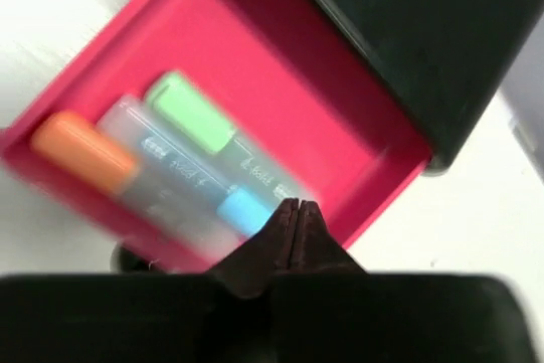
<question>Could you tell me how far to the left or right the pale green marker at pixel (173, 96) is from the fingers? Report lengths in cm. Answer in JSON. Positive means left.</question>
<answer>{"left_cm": 6.6}</answer>
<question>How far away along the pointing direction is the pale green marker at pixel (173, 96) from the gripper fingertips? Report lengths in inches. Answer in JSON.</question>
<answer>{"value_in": 2.8}</answer>
